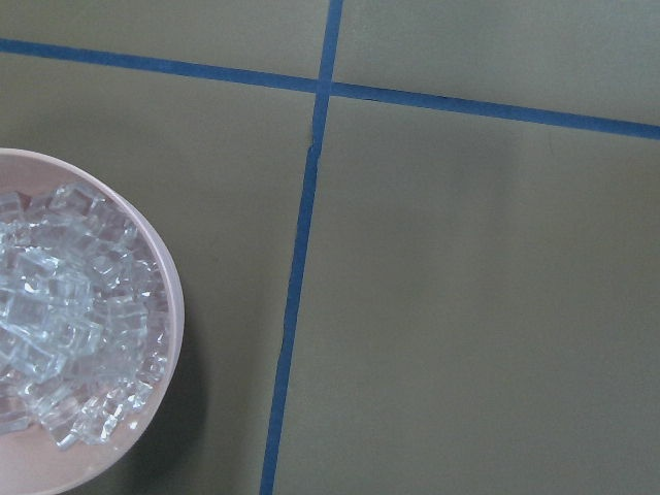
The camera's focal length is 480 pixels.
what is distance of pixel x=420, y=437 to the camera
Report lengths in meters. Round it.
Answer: ~0.36 meters
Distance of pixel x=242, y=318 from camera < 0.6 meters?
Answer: yes
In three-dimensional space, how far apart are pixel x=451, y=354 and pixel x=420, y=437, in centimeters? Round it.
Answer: ~7 centimeters
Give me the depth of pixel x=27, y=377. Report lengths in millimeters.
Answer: ~308 millimeters
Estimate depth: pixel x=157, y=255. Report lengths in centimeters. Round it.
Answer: ~27 centimeters
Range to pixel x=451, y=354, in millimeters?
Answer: ~361 millimeters
